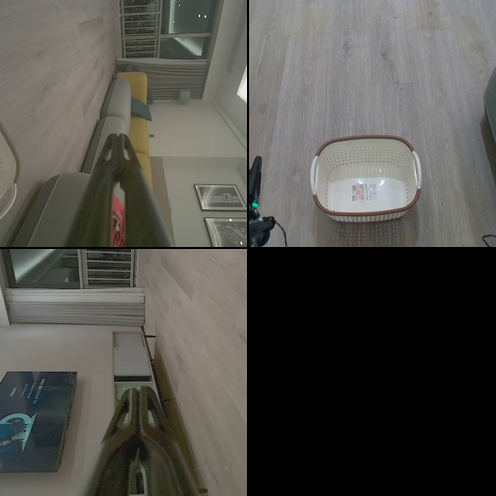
Input: Is the surface at [92, 363] set back farther from the camera than the dark flat television located at [16, 422]? True or false?
Output: true
Input: The surface at [33, 408] vs the surface at [82, 384], which is nearer the lens?
Output: the surface at [33, 408]
Input: What is the distance between the camera and the surface at [77, 408] (centimetres)?
Output: approximately 248 centimeters
Input: Between the surface at [101, 257] and the surface at [226, 452], which is nearer the lens?
Output: the surface at [226, 452]
Input: Need depth of the surface at [165, 291] from the camera. Report lengths in centimetres.
Output: approximately 252 centimeters
